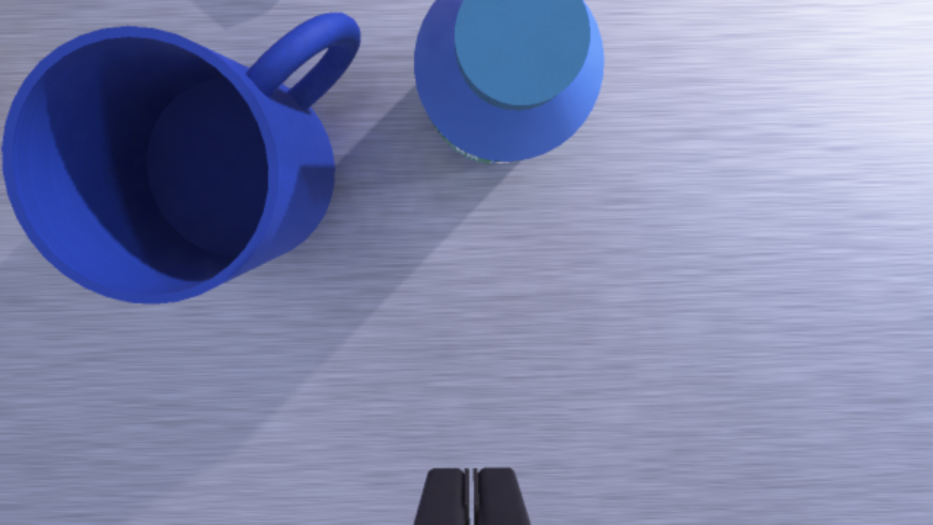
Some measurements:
- delta to the mug (gripper frame) (cm; count right and down and forward as positive): -12.5, -7.4, 13.8
- the point at (145,2) left or right of hand: left
- the bottle approach depth from the fingertips (cm): 1.6
